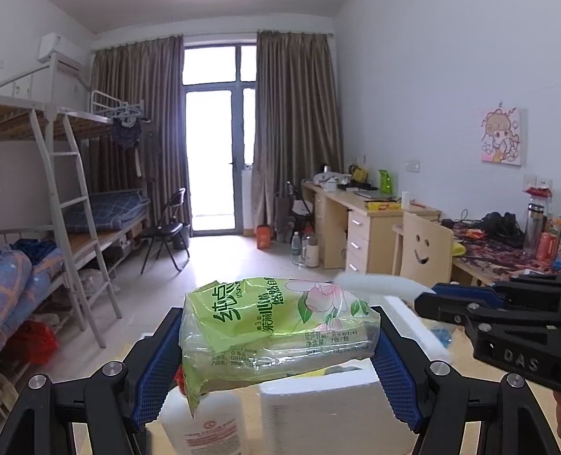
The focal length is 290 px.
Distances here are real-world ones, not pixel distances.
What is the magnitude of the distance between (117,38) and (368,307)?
4.374 metres

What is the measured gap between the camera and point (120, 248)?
8.566ft

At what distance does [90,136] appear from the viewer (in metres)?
2.683

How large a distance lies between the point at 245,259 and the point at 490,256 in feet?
7.812

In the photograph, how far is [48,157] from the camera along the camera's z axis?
1.117m

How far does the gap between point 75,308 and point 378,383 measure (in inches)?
77.73

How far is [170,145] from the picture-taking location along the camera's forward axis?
10.727ft

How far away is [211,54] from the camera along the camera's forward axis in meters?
3.239

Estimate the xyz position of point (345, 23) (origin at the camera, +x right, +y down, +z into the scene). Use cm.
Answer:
(82.4, -255.6, 284.9)

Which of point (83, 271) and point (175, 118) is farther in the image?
point (175, 118)

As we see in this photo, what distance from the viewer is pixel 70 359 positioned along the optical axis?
1.212 meters

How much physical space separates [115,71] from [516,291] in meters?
4.181

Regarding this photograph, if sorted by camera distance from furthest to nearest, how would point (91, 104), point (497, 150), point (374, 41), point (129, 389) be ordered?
point (374, 41) > point (91, 104) > point (497, 150) > point (129, 389)

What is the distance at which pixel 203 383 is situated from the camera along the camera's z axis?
0.086 metres

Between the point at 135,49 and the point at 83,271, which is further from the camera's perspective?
the point at 135,49

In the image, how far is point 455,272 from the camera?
0.917 m

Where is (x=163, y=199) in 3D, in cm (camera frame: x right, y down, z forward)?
(-146.8, -36.3, 338.6)

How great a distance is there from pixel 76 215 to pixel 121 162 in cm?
101.0

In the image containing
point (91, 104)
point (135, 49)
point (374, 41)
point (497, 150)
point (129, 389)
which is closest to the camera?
point (129, 389)

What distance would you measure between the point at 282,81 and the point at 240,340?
3680mm

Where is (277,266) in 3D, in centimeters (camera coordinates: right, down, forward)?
(-2.4, 38.2, 278.4)

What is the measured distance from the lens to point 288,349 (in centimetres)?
9.4

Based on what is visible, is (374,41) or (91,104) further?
(374,41)
